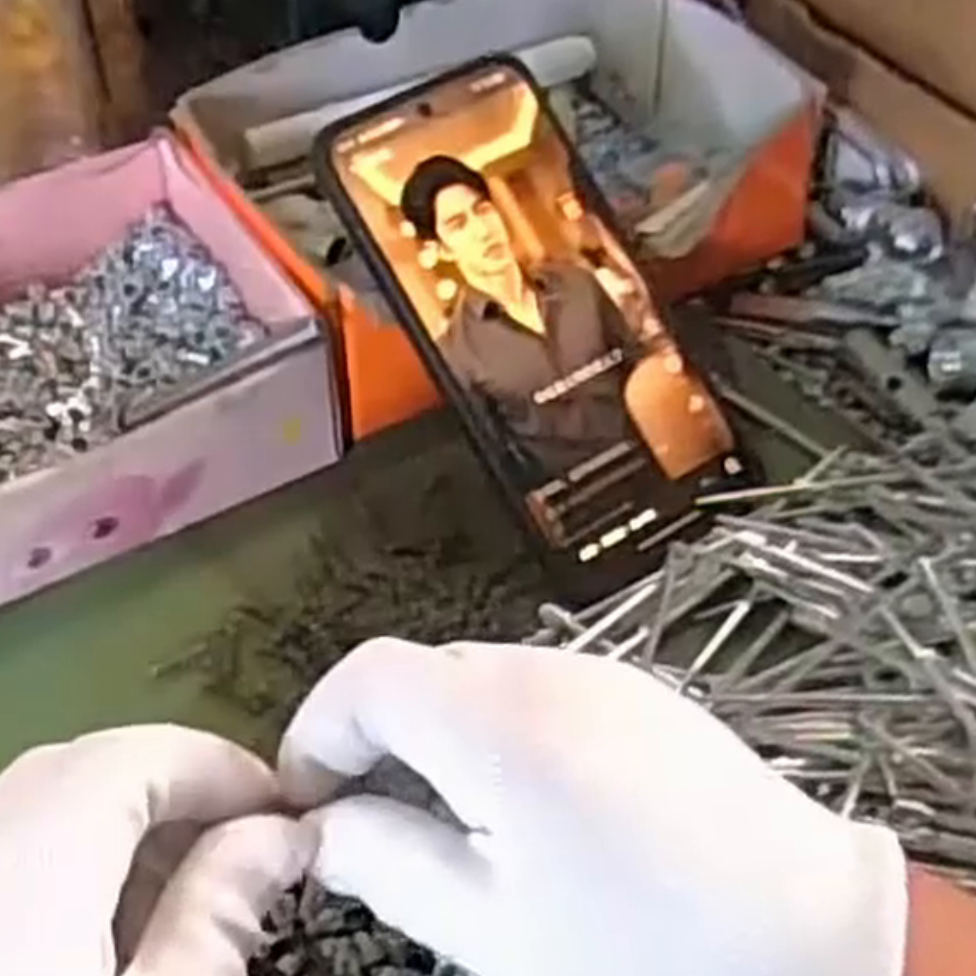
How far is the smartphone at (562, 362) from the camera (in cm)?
40.9
